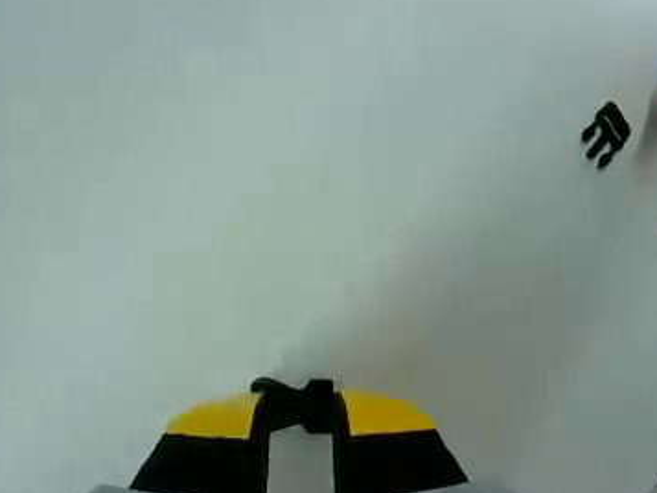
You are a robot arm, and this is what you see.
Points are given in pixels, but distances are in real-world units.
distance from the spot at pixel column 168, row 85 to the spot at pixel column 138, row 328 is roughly 94 millimetres
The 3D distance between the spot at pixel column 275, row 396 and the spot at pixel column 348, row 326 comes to 36 millimetres.
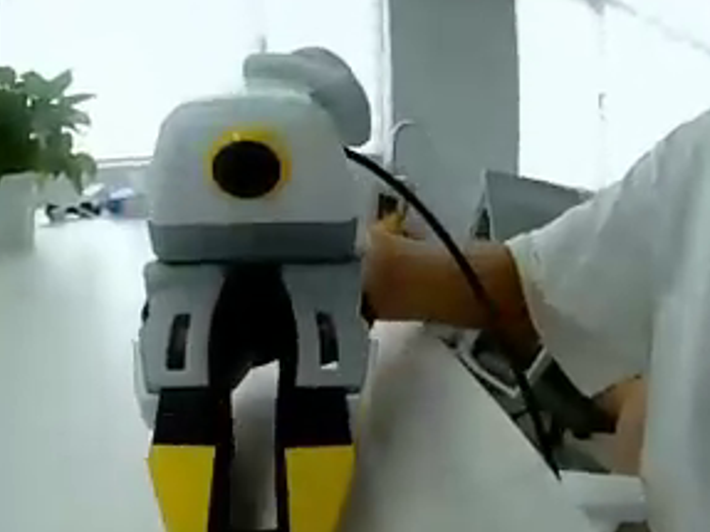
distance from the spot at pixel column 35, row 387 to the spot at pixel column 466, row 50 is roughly 2547 millimetres
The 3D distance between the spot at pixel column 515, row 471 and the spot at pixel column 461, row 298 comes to 150 millimetres.
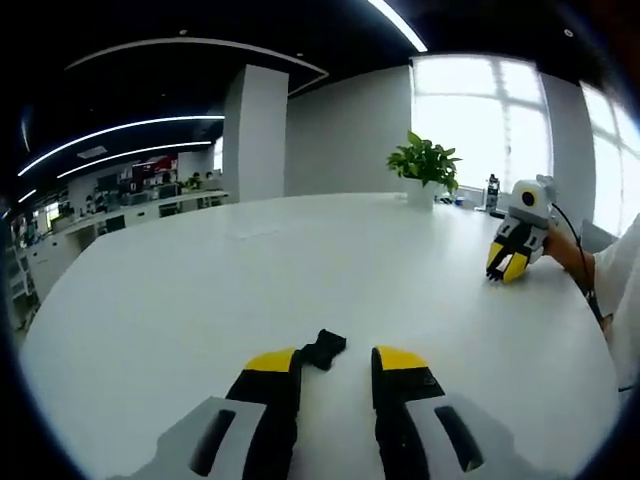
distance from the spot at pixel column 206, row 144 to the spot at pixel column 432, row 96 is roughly 5306 millimetres
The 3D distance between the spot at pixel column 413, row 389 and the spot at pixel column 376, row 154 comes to 2840 millimetres.
